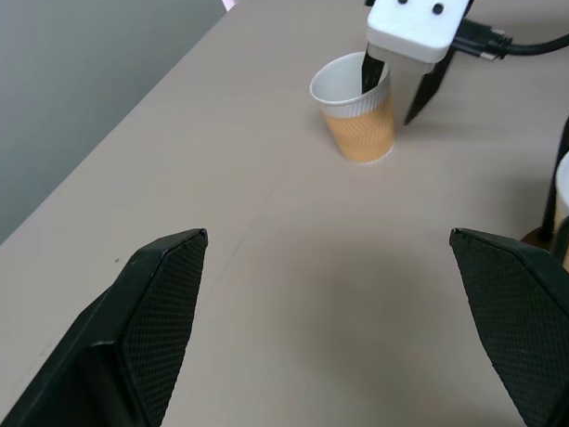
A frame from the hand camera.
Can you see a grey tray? No.
Which is at a greater distance from the camera, the tan-yellow ribbed paper cup at pixel 359,114 or pixel 537,294? Don't guess: give n/a if it isn't shown. The tan-yellow ribbed paper cup at pixel 359,114.
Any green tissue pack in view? No.
